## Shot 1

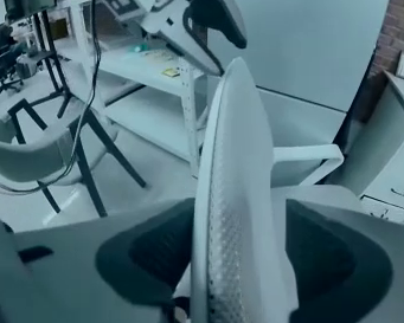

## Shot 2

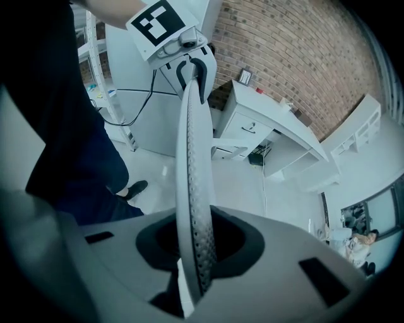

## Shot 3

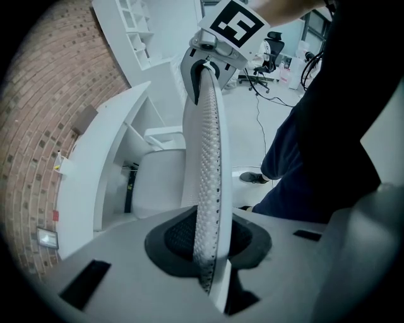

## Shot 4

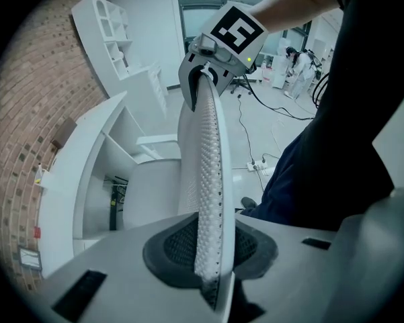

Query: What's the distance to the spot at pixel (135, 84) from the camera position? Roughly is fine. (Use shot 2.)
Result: about 38 centimeters
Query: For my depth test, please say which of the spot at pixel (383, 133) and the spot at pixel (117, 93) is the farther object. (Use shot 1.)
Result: the spot at pixel (117, 93)
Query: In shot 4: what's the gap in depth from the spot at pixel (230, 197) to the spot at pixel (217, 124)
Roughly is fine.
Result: about 3 centimeters
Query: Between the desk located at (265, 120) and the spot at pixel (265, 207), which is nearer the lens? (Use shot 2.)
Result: the desk located at (265, 120)
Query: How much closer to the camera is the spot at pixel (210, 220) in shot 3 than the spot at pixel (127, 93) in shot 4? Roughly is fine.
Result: 89 centimeters
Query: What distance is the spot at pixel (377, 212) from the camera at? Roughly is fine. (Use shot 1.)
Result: about 64 centimeters
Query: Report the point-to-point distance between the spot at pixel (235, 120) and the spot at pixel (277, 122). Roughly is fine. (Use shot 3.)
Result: about 65 centimeters
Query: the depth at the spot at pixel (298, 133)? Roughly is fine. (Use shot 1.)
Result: about 56 centimeters
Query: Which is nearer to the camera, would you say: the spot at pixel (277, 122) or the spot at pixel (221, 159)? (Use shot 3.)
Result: the spot at pixel (221, 159)
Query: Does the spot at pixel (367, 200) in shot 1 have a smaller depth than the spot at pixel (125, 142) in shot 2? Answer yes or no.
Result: yes
